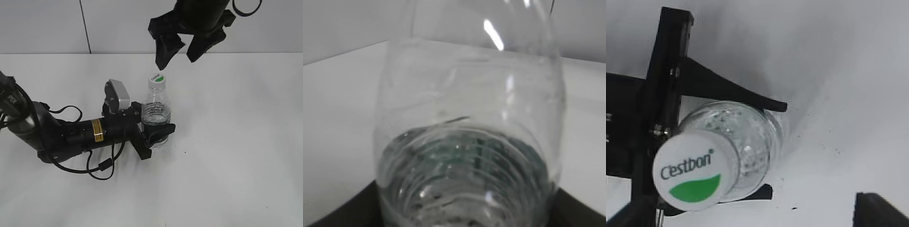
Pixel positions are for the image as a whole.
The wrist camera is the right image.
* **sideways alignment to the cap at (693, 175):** left: 0.9 inches
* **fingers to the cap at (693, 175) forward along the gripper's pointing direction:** 1.2 inches
